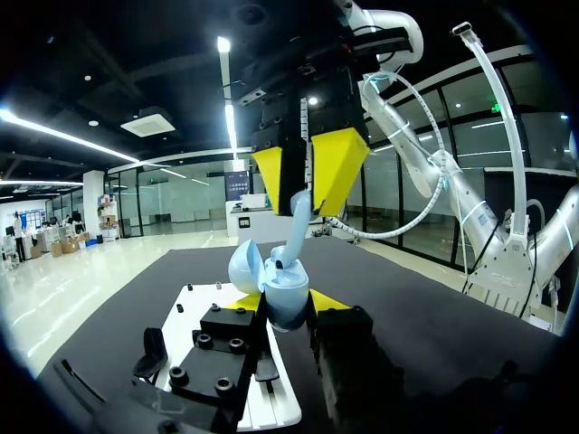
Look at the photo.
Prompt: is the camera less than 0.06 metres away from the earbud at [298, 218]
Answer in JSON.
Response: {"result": false}

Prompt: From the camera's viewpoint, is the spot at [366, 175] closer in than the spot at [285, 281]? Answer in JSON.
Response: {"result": false}

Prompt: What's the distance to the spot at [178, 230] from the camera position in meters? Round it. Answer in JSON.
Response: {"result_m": 4.2}

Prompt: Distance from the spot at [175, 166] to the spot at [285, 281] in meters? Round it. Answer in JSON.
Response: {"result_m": 5.3}

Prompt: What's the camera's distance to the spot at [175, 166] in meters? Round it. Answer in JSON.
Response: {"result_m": 4.1}

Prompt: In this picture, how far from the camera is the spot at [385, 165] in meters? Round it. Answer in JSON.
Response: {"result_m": 2.8}

